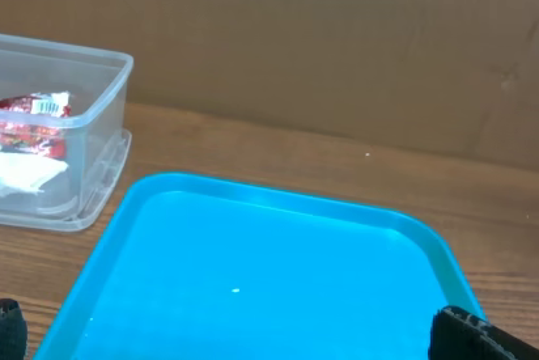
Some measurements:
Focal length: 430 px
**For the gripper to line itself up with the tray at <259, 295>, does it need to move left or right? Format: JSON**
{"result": "right"}

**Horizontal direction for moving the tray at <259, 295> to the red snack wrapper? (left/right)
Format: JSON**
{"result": "left"}

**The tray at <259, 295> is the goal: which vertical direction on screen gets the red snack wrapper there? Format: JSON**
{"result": "down"}

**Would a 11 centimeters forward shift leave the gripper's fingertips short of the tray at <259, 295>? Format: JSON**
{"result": true}

